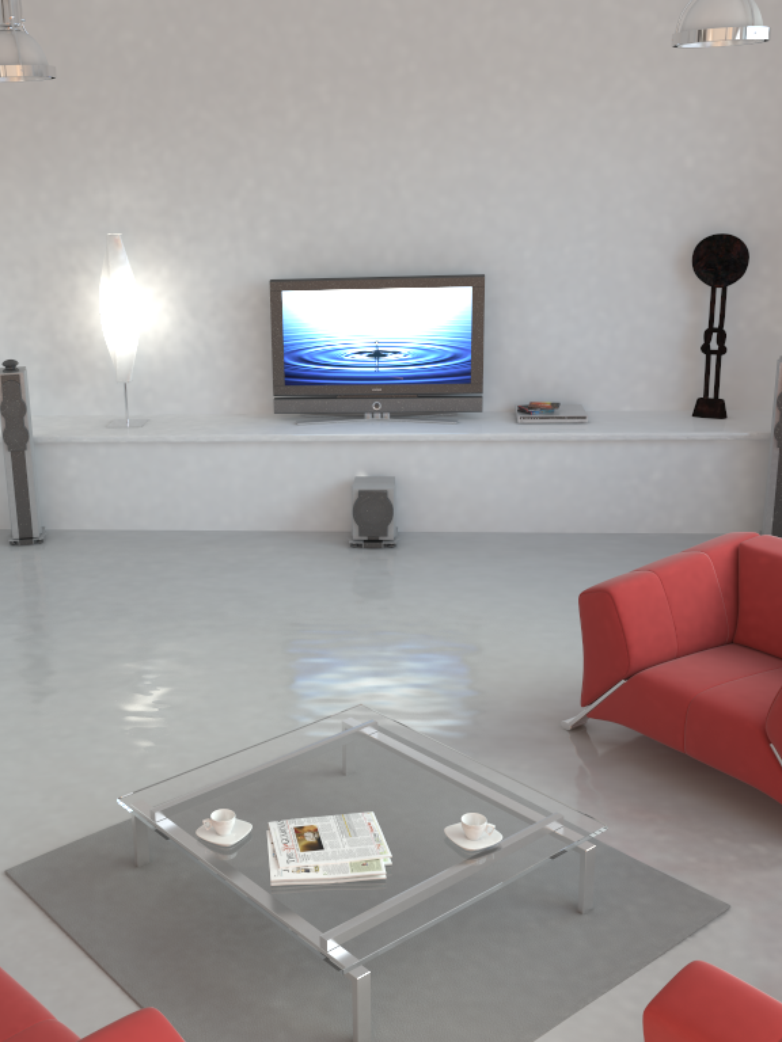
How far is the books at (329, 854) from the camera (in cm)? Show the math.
Edge pixels: (268, 857), (388, 845)
Physical size ≈ 36.9 cm
Size in the image = √((388 − 268)² + (857 − 845)²) = 121 px
Focal length ≈ 1200 px
Depth = focal length × physical size ÷ size in the image = 1200 × 36.9 ÷ 121 = 366.0 cm
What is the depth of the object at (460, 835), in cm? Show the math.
Edge pixels: (444, 834), (501, 834)
Physical size ≈ 17.6 cm
Size in the image = 501 − 444 = 57 px
Depth = focal length × physical size ÷ size in the image = 1200 × 17.6 ÷ 57 = 370.5 cm
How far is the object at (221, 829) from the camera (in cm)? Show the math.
Edge pixels: (203, 819), (239, 844)
Physical size ≈ 13.9 cm
Size in the image = √((239 − 203)² + (844 − 819)²) = 44 px
Depth = focal length × physical size ÷ size in the image = 1200 × 13.9 ÷ 44 = 379.1 cm
